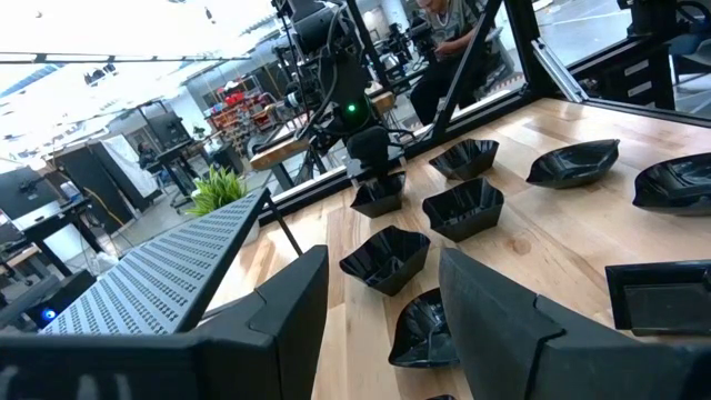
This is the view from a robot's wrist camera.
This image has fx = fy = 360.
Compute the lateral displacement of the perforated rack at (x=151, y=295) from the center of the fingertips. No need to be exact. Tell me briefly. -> 203 millimetres left to line up with the perforated rack.
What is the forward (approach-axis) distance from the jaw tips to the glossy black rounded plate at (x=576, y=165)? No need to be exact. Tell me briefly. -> Something like 311 millimetres.
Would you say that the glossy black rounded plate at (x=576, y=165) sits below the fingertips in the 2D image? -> No.
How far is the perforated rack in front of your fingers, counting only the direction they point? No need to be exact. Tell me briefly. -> Around 186 millimetres to go.
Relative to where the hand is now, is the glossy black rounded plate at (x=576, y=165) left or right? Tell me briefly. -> Right!
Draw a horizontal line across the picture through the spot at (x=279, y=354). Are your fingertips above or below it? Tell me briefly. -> The fingertips appear above the spot at (x=279, y=354) in the picture.
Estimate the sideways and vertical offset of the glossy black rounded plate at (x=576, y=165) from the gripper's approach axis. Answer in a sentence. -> To center the glossy black rounded plate at (x=576, y=165) on the tool axis, the gripper moves 243 millimetres right and 45 millimetres down.
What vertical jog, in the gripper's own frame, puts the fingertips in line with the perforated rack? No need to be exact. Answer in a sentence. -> Nudge it 139 millimetres down.
